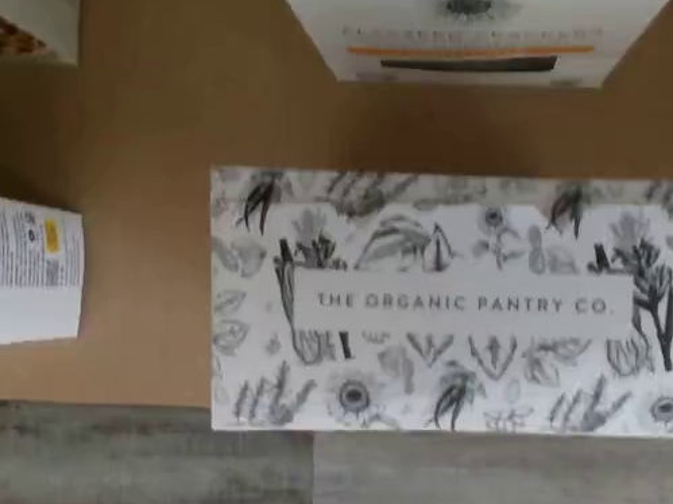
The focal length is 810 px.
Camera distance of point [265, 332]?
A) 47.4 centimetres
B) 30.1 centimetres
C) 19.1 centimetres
C

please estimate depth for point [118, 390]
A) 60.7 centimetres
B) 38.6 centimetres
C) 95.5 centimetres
B

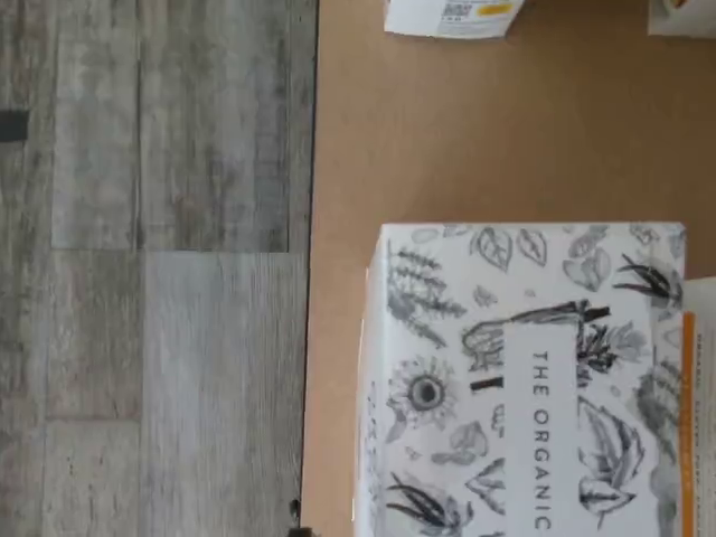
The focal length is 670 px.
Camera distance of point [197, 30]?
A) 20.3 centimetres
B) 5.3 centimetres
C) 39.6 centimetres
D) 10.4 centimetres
C

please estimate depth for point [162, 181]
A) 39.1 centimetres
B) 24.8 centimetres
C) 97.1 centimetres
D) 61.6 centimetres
A

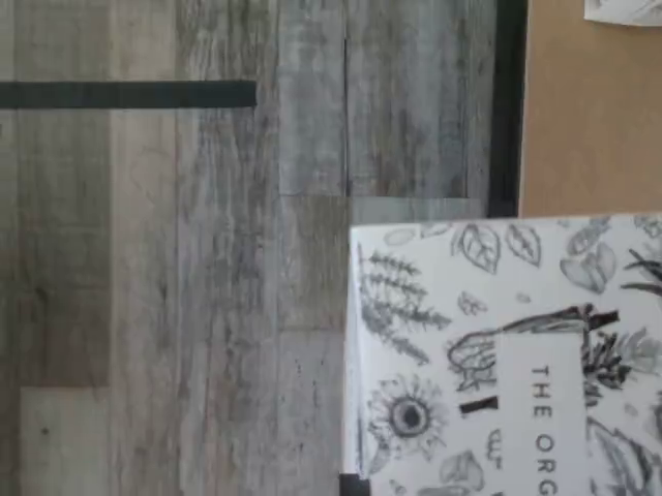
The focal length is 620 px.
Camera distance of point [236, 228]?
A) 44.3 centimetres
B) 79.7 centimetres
A

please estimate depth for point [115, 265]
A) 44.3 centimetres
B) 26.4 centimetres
A

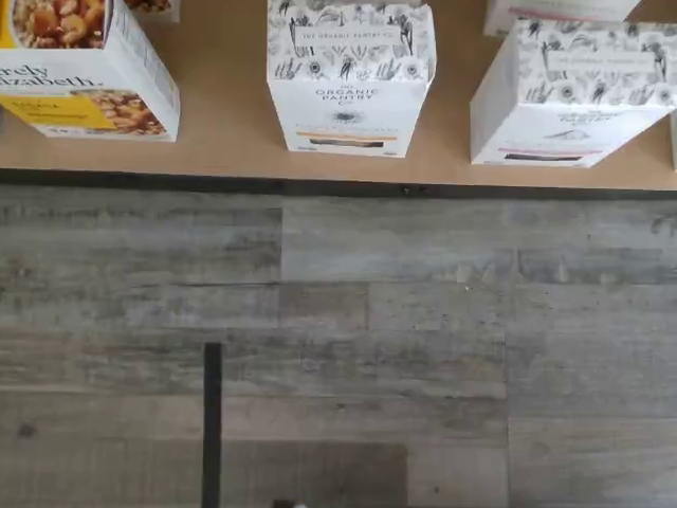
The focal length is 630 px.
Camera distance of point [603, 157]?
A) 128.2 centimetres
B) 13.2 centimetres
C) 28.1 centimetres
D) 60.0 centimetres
D

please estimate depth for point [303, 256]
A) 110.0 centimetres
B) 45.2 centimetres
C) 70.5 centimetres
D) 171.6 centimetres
C

